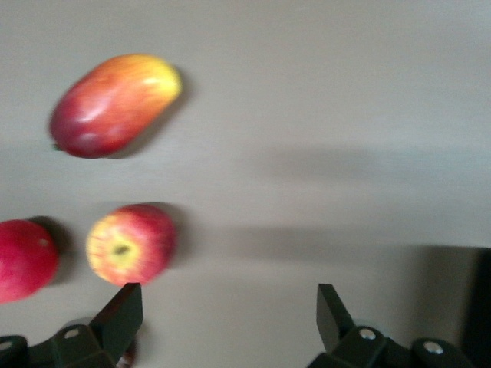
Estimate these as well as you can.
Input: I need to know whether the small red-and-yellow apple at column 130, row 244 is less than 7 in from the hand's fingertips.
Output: Yep.
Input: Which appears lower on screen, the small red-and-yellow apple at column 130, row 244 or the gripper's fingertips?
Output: The gripper's fingertips.
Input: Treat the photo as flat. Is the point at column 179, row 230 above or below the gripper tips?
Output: Above.
